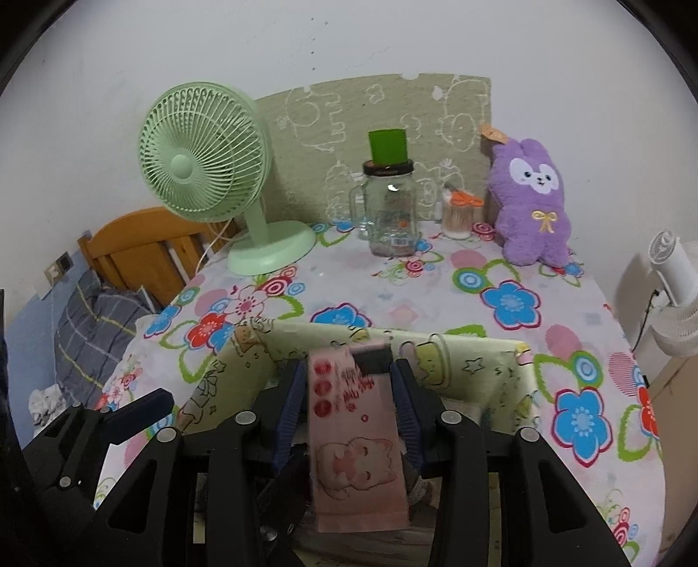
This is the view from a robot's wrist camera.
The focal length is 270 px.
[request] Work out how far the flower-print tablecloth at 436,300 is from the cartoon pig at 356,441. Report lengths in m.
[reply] ~0.247 m
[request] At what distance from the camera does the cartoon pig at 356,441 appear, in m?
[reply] ~0.100 m
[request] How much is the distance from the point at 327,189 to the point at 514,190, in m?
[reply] ~0.344 m
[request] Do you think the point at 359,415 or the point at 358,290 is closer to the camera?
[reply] the point at 359,415
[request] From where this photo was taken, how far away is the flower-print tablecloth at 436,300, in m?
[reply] ~0.316 m
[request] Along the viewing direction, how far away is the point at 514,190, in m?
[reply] ~0.320 m
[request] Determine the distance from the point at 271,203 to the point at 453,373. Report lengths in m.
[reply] ~0.517 m
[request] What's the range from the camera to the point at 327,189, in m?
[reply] ~0.499 m
